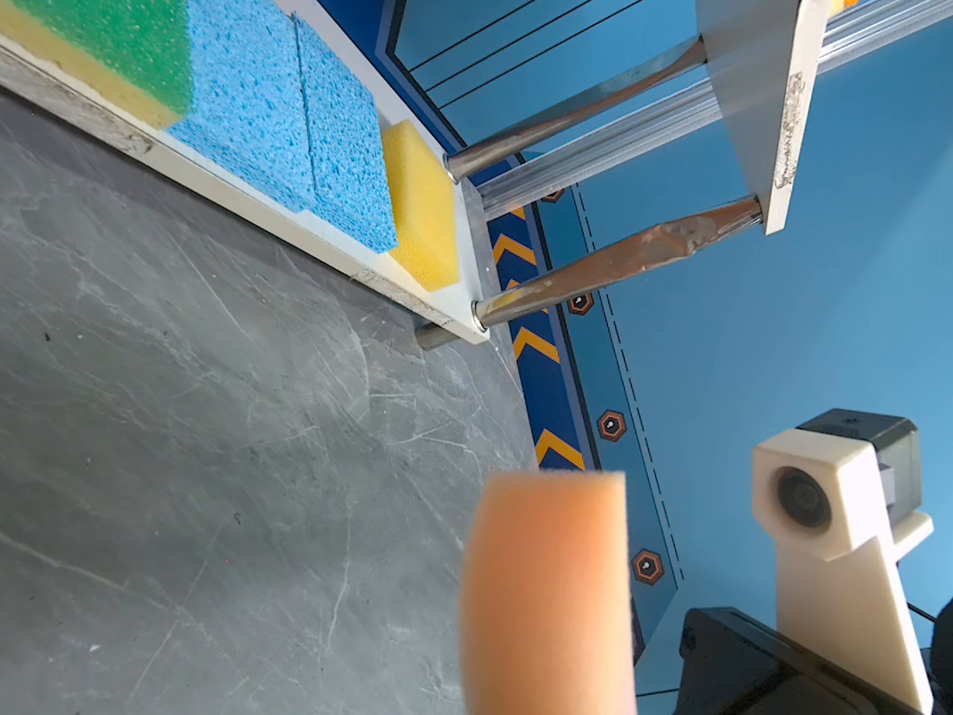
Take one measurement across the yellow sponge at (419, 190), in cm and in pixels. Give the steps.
Actual span ~ 12.3 cm
Endpoints: (415, 127), (427, 291)
Span in pixels = sqrt((427 - 415)**2 + (291 - 127)**2) = 164 px
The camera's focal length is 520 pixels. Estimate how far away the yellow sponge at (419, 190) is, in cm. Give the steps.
Depth = focal length * actual span / span in pixels = 520 * 12.3 / 164 = 39.0 cm
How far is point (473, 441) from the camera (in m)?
0.570
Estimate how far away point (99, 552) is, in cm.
21.6
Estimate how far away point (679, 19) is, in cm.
67.8
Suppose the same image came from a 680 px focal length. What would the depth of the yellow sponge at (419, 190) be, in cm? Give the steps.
Depth = focal length * actual span / span in pixels = 680 * 12.3 / 164 = 51.0 cm
